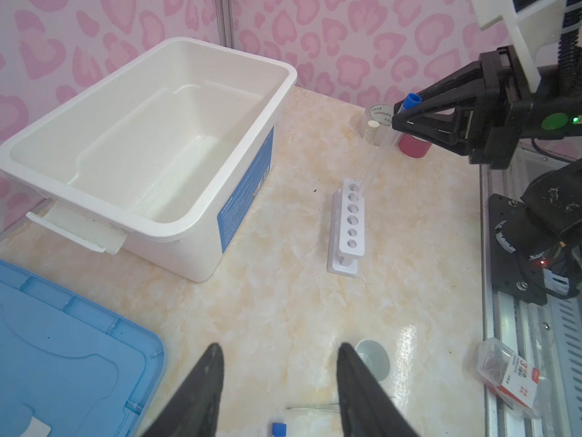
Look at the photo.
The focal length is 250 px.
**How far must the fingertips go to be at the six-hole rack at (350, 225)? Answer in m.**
0.310

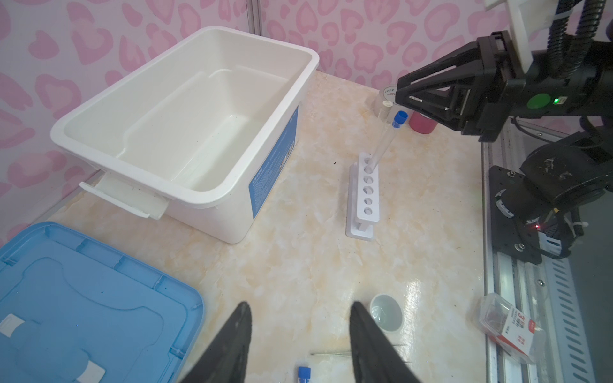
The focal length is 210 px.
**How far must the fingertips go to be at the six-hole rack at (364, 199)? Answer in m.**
0.294

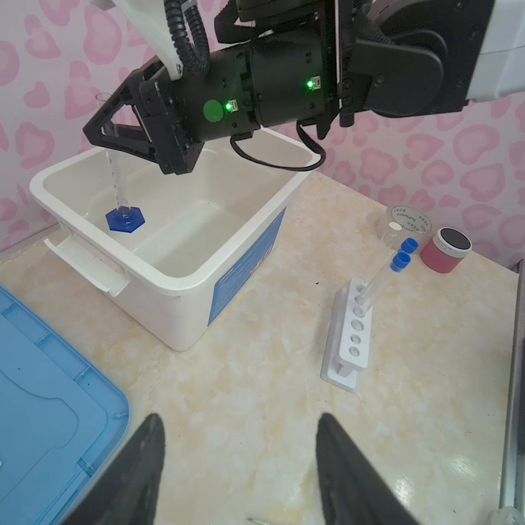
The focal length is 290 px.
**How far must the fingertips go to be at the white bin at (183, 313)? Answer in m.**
0.228

